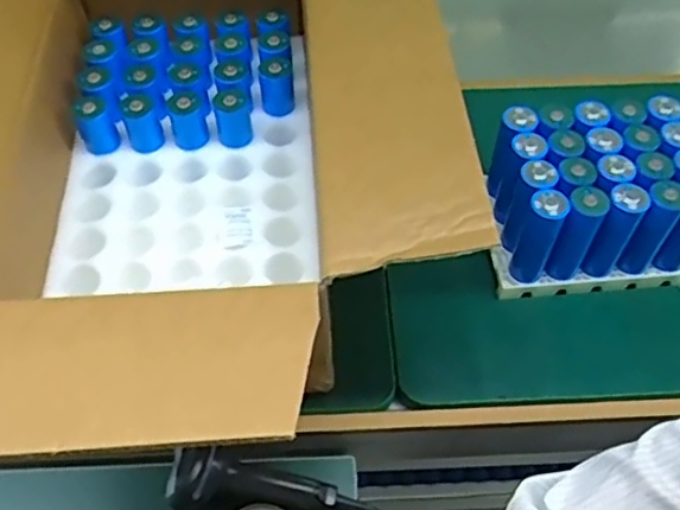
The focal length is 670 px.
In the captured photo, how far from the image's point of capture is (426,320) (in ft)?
2.56

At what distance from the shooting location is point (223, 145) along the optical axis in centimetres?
79.3

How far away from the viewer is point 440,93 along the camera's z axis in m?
0.64

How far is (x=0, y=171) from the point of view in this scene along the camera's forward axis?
0.65 metres

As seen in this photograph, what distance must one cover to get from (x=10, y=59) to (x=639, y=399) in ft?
2.49

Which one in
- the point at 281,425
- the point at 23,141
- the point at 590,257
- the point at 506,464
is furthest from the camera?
the point at 506,464

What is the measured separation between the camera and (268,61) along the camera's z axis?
0.80 metres

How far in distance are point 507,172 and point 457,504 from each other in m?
0.57

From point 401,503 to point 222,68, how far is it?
728mm

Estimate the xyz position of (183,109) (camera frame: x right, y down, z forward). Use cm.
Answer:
(-17.7, -16.4, 75.8)

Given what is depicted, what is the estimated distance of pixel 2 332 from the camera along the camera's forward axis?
0.51 metres

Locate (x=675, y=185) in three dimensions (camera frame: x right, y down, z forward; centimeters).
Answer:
(35.5, -7.3, 70.9)

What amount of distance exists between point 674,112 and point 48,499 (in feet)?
2.83

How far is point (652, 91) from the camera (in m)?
1.01

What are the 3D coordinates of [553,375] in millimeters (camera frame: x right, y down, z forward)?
(249, 140, 781)

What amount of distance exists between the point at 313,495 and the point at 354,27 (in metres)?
0.48

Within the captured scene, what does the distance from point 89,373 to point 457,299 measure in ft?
1.47

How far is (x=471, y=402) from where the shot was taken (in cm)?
72.6

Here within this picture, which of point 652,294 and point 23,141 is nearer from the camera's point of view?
point 23,141

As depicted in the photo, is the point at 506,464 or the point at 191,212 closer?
the point at 191,212

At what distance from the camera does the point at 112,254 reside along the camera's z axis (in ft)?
2.32

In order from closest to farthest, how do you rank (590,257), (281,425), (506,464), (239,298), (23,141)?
1. (281,425)
2. (239,298)
3. (23,141)
4. (590,257)
5. (506,464)

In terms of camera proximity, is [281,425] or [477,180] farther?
[477,180]
